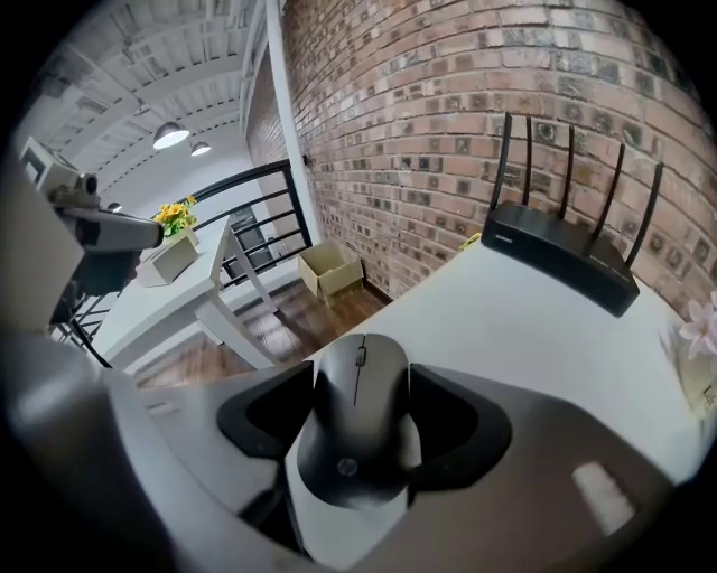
In terms of depth, which comes first from the camera: the spot at (409, 142) or the dark grey mouse seen at (359, 420)? the dark grey mouse seen at (359, 420)
Can you tell how far the spot at (255, 278) is from the camera, in cm? Around 105.8 centimeters.
What depth does the camera see the spot at (322, 376) at, in cm? Depth: 9.7 centimeters.
How far does the spot at (334, 225) lie from the point of view of this shot, in cm? It's 129.3 centimeters away.
